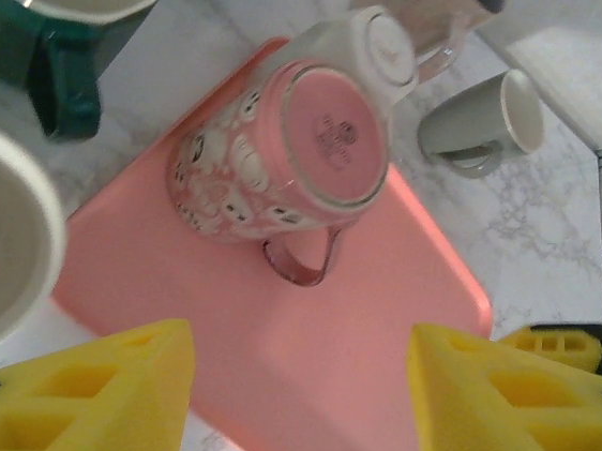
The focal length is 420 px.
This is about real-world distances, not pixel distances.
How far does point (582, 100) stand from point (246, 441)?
0.762 m

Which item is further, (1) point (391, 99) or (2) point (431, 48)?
(2) point (431, 48)

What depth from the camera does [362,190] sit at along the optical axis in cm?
21.7

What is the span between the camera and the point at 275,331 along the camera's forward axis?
30.9 cm

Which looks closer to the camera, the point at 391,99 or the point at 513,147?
the point at 391,99

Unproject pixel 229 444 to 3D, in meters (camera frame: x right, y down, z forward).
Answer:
(-0.047, 0.144, 0.280)

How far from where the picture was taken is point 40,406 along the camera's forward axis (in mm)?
59

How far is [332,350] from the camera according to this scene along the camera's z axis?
339mm

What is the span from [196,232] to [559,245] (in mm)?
589

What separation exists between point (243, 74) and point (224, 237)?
13.1cm

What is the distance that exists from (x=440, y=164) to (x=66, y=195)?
0.377m

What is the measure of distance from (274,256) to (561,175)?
0.592 meters

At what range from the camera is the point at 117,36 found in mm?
172

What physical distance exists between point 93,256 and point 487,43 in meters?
0.590

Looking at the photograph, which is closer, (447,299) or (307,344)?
(307,344)

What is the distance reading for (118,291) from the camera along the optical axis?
0.805 ft

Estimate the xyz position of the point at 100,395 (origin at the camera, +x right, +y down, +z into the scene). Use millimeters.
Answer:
(-30, 25, 62)

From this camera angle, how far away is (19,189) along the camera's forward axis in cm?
15.3

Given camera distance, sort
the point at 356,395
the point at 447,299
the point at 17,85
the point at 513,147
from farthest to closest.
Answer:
the point at 447,299
the point at 513,147
the point at 356,395
the point at 17,85

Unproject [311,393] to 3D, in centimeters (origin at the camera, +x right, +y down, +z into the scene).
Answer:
(0.8, 12.7, 32.1)

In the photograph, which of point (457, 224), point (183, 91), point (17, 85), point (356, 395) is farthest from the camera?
point (457, 224)

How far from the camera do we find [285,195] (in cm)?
19.6

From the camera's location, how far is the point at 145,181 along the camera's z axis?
0.865 ft
